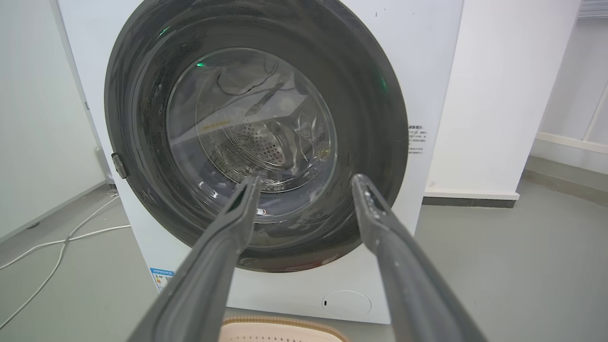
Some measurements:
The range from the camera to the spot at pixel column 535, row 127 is 79.9 centimeters.
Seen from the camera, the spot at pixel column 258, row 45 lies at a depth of 33.2 centimeters.
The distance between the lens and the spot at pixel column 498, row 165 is 88.0 centimeters.
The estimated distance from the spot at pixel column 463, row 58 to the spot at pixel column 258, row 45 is 75.8 centimeters.
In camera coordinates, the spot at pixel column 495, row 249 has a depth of 75.3 centimeters.
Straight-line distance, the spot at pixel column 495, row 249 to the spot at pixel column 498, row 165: 32.7 centimeters.
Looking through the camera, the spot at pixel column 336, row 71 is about 31.6 centimeters away.
